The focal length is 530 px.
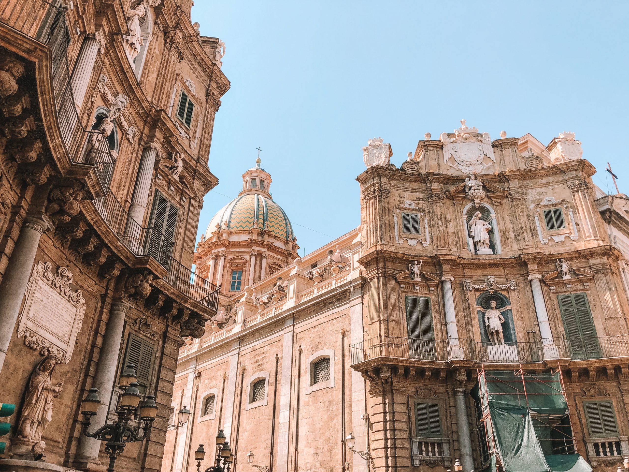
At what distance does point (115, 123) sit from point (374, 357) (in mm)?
12244

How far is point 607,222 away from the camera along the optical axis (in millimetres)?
23922

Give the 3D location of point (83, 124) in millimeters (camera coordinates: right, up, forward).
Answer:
(-5225, 2528, 11883)

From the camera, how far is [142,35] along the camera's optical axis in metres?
15.6

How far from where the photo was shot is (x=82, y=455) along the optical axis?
10781 millimetres

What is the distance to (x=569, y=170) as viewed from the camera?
2391 cm

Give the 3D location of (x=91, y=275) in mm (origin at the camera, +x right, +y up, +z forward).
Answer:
(-5094, -899, 11992)

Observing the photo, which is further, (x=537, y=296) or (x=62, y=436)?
(x=537, y=296)

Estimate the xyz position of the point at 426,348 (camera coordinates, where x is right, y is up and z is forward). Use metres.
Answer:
(4.44, -4.44, 20.77)

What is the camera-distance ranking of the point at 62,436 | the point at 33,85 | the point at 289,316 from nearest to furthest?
the point at 33,85 → the point at 62,436 → the point at 289,316

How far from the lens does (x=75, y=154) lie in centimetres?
1094

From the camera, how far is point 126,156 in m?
14.1

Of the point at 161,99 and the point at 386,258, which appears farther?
the point at 386,258

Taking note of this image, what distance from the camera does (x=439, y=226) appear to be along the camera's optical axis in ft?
77.8

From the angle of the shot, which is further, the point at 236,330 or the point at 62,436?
the point at 236,330

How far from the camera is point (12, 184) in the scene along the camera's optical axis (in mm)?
9062

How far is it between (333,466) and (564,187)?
15747 millimetres

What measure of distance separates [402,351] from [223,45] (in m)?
13.8

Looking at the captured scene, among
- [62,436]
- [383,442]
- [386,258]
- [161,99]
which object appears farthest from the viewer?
[386,258]

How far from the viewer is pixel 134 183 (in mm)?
14312

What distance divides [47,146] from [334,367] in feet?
54.3

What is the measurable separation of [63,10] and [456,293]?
57.6 feet

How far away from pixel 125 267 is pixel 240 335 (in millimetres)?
17673
